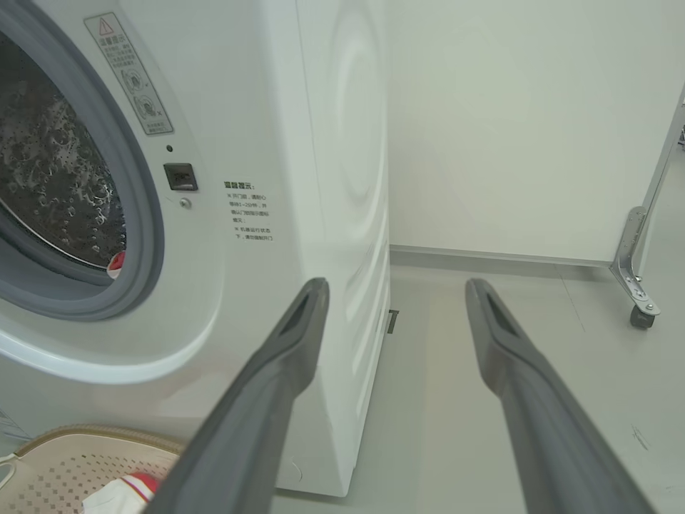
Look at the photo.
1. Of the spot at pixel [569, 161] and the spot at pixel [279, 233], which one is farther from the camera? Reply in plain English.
The spot at pixel [569, 161] is farther.
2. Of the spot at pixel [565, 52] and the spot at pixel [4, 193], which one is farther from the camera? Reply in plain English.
The spot at pixel [565, 52] is farther.
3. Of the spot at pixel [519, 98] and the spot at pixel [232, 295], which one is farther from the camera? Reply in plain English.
The spot at pixel [519, 98] is farther.
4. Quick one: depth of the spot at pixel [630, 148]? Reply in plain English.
Estimated at 64.9 cm.
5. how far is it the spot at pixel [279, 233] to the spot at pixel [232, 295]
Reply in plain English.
The distance is about 7.8 cm.
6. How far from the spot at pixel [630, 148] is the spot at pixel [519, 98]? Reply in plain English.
Looks like 25.6 cm.
